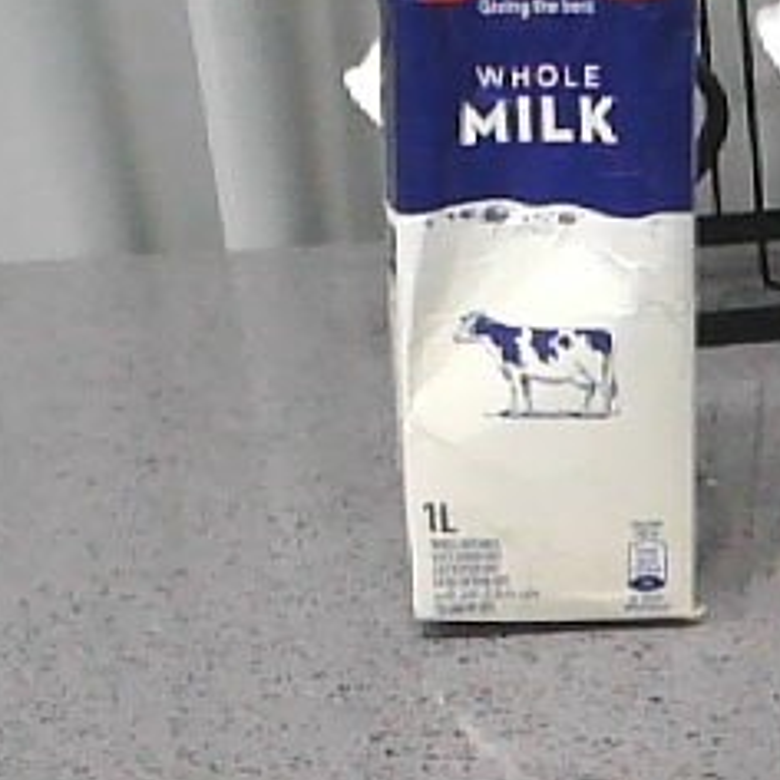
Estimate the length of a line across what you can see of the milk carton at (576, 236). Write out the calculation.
Actual size ≈ 7.0 cm
Edge pixels: (391, 236), (692, 236)
Size in pixels = 692 - 391 = 301 px
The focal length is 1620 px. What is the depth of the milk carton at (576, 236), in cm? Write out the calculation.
Depth = focal length × actual size / size in pixels = 1620 × 7.0 / 301 = 37.7 cm
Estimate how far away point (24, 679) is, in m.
0.424
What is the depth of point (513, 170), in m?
0.373
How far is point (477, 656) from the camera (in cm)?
41.9
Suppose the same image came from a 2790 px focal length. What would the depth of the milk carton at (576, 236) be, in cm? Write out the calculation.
Depth = focal length × actual size / size in pixels = 2790 × 7.0 / 301 = 64.9 cm
